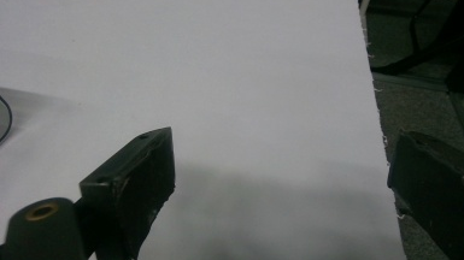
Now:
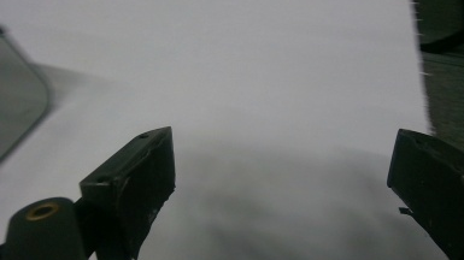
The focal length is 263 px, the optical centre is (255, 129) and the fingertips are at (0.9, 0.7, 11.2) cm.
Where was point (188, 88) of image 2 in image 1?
[161, 107]
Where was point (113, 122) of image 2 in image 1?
[82, 143]
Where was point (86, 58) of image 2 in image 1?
[50, 80]
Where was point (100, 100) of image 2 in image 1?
[67, 122]
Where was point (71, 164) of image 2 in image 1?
[34, 187]
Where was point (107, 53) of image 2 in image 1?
[74, 75]
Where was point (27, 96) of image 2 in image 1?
out of view
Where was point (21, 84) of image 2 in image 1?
out of view
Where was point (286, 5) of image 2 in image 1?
[252, 31]
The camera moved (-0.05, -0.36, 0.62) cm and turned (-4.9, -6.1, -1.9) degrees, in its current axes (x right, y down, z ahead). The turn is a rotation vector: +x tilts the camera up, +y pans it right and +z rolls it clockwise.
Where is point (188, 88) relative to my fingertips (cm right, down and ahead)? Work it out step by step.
Match in image 1: (161, 107)
Lens distortion: small
Corrected for the turn = (161, 107) rotated by (4.9, 6.1, 1.9) degrees = (192, 83)
Shift in y = 83 - 88 = -5 px, too small to triangulate
Depth by eye ~ 16.3 cm
Right of the camera = (x - centre x) * depth / focal length = (188 - 255) * 16.3 / 263 = -4.2 cm
Down from the camera = (y - centre y) * depth / focal length = (88 - 129) * 16.3 / 263 = -2.5 cm
Offset = (right, down, depth) - fingertips = (-4.2, -2.5, 16.3) - (0.9, 0.7, 11.2) = (-5.1, -3.2, 5.1) cm
Between the fingers? no
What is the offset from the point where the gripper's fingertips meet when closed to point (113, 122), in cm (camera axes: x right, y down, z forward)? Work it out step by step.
Match in image 1: (82, 143)
Lens distortion: small
Corrected for the turn = (82, 143) rotated by (4.9, 6.1, 1.9) degrees = (120, 115)
Shift in x = 120 - 113 = 7 px, too small to triangulate
Depth by eye ~ 14.8 cm
Right of the camera = (x - centre x) * depth / focal length = (113 - 255) * 14.8 / 263 = -8.0 cm
Down from the camera = (y - centre y) * depth / focal length = (122 - 129) * 14.8 / 263 = -0.4 cm
Offset = (right, down, depth) - fingertips = (-8.0, -0.4, 14.8) - (0.9, 0.7, 11.2) = (-8.9, -1.1, 3.6) cm
Between the fingers? no
